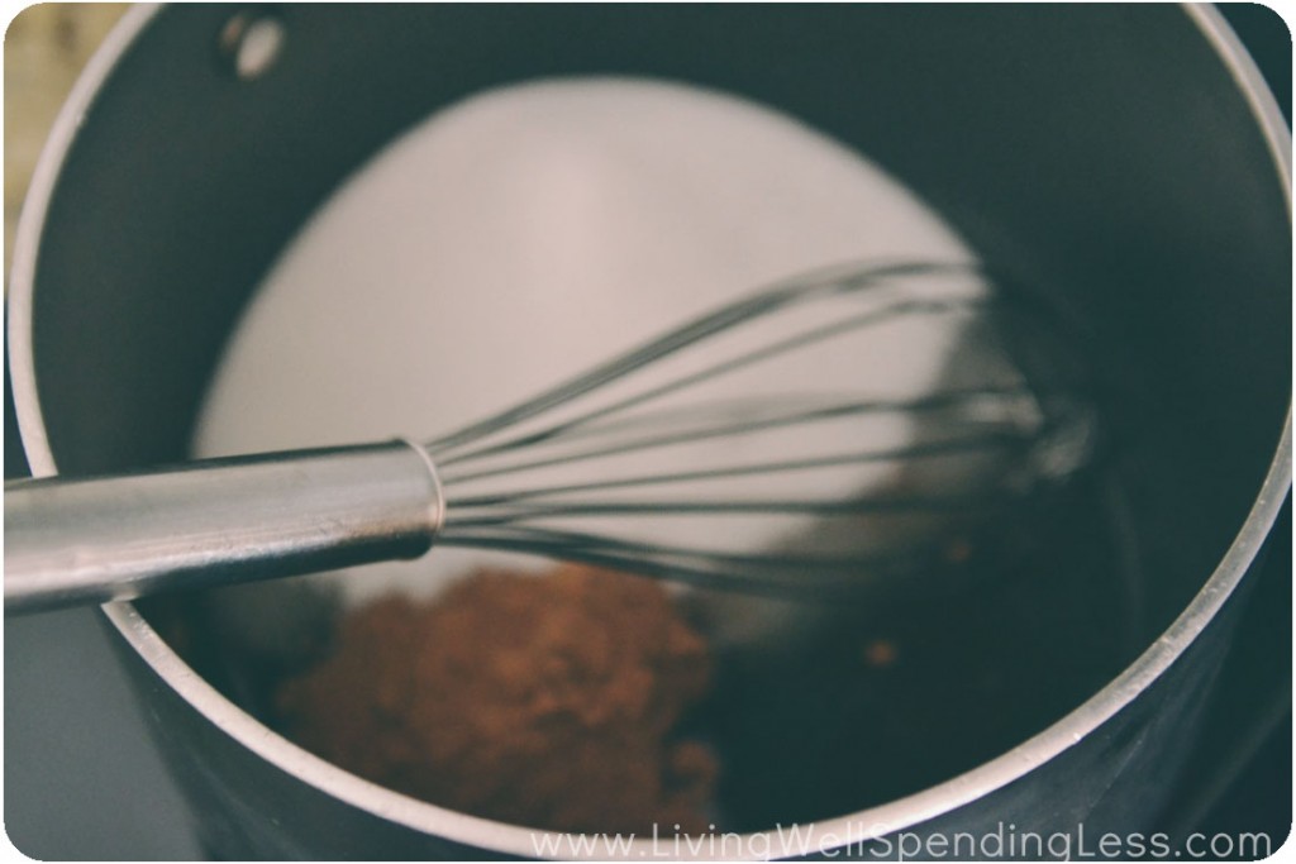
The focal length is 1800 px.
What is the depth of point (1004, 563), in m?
0.322
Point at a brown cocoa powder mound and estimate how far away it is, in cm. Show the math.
Position in the image: (520, 701)
Edges: (286, 686), (684, 712)
Apparent span = √((684 − 286)² + (712 − 686)²) = 399 px
True span ≈ 6.5 cm
Depth = focal length × true span / apparent span = 1800 × 6.5 / 399 = 29.3 cm
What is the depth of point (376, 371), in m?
0.314
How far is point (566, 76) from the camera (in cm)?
33.0
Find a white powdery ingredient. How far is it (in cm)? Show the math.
Position in the image: (542, 261)
Edges: (215, 380), (858, 157)
Apparent span = √((858 − 215)² + (380 − 157)²) = 681 px
True span ≈ 12.3 cm
Depth = focal length × true span / apparent span = 1800 × 12.3 / 681 = 32.5 cm
